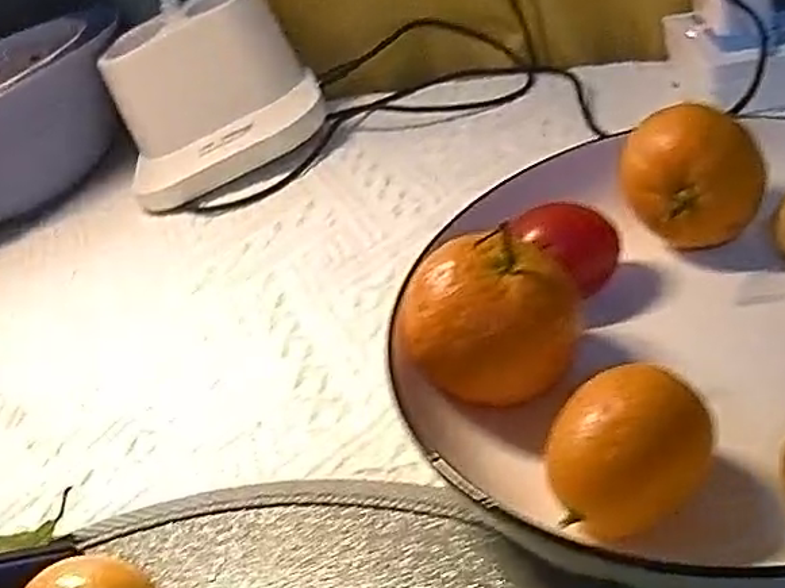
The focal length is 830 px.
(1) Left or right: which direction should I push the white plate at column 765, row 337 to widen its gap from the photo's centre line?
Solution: right
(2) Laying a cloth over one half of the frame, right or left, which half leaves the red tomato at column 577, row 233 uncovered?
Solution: left
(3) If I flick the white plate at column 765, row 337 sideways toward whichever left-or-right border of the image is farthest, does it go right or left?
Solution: left
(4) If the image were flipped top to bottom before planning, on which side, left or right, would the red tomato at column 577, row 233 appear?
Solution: right
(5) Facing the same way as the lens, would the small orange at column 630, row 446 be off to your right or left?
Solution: right
